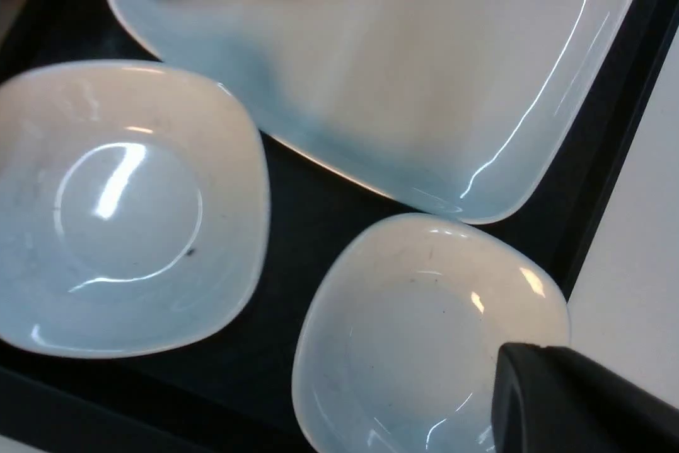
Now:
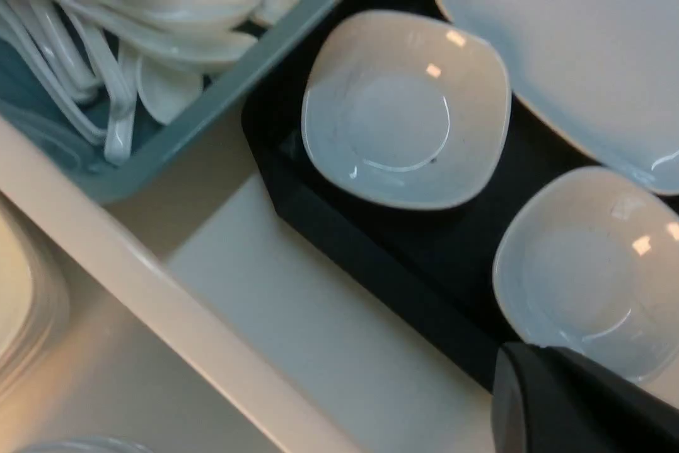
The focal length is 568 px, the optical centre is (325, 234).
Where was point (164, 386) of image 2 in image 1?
out of view
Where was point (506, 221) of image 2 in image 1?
[306, 303]
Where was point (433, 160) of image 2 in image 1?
[190, 251]
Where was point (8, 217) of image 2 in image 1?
out of view
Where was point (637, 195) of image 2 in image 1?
[458, 235]
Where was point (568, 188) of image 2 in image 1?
[370, 248]
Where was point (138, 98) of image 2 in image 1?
out of view
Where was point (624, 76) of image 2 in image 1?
[414, 68]
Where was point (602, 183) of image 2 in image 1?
[411, 230]
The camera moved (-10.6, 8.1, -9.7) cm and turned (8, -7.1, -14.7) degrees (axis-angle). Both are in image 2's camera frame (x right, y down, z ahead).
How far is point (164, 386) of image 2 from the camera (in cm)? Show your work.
Match in image 1: out of view, so can't triangulate
Depth ≈ 33.8 cm
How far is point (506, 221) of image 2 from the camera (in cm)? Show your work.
Match in image 1: (306, 303)
Lens distortion: small
With the camera's turn undone = (306, 303) rotated by (-8, 7.1, 14.7) degrees = (349, 387)
Parallax in y = 387 − 221 = 166 px
Pixels from centre = 387 − 234 = 153 px
Depth = (focal length × move down − pixels from centre × move ahead) ÷ parallax = (568 × 8.1 − 153 × (-9.7)) ÷ 166 = (4600.8 − (-1484.1)) ÷ 166 = 6084.9 ÷ 166 = 36.7 cm
